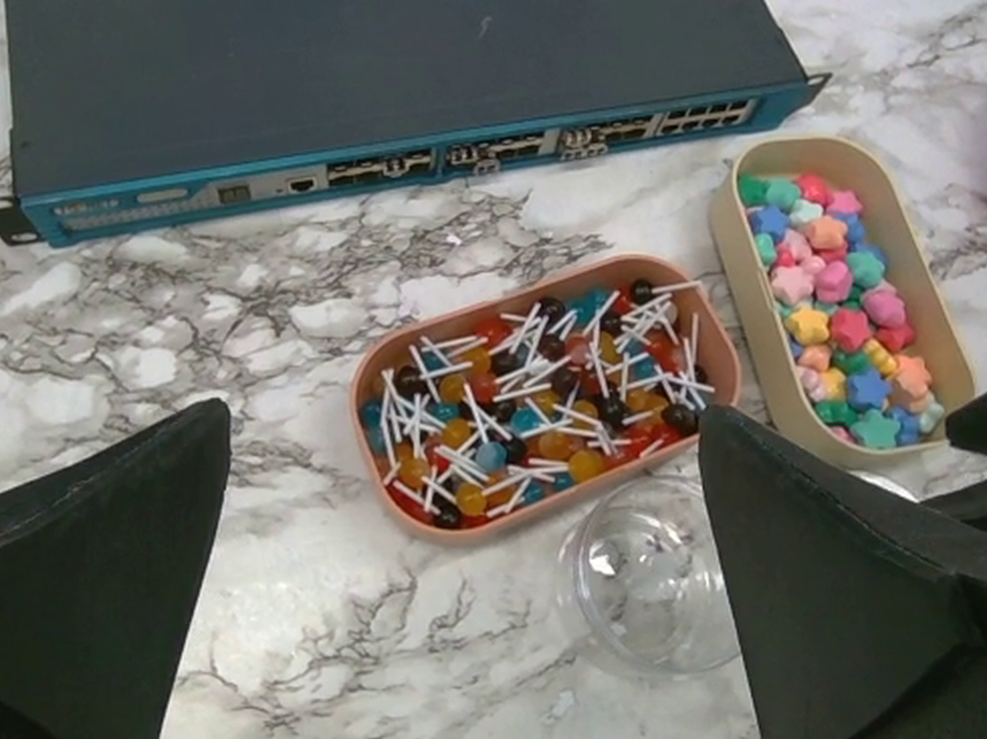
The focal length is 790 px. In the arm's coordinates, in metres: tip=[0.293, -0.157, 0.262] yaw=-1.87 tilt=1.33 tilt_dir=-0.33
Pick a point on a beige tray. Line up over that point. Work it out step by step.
Beige tray: pixel (836, 160)
Going straight down, the gripper lands at: (407, 595)
Error right in the image ≈ 0.242 m
Error up in the image ≈ 0.249 m
Image right, in the arm's axes = (cos(yaw), sin(yaw)) = (cos(-1.87), sin(-1.87)) = (-0.295, -0.956)
Image up, in the arm's axes = (-sin(yaw), cos(yaw)) = (0.956, -0.295)
Move = error right × image right + error up × image up = 0.242 × (-0.295, -0.956) + 0.249 × (0.956, -0.295) = (0.167, -0.305) m
Target = tip + move = (0.293, -0.157) + (0.167, -0.305) = (0.460, -0.462) m
Distance to move = √(0.167² + (-0.305)²) = 0.348 m
Lined up before the move (within 0.02 m)? 0.348 ≥ 0.02, so no
